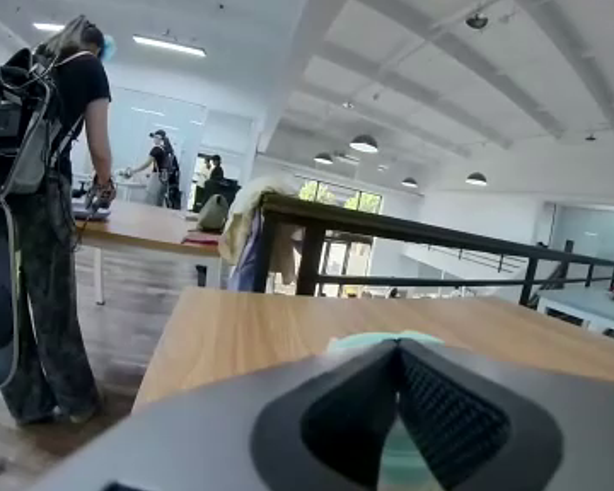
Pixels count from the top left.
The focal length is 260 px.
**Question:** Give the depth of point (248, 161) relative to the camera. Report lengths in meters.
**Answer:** 5.008 meters

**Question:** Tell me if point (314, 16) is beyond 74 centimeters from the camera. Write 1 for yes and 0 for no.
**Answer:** 1

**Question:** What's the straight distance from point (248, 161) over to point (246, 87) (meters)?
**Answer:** 1.372 meters

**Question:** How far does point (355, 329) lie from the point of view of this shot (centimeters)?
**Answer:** 56.8 centimeters

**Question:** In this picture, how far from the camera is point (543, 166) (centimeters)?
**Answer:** 370.2 centimeters

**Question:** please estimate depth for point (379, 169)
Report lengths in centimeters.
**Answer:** 592.9 centimeters

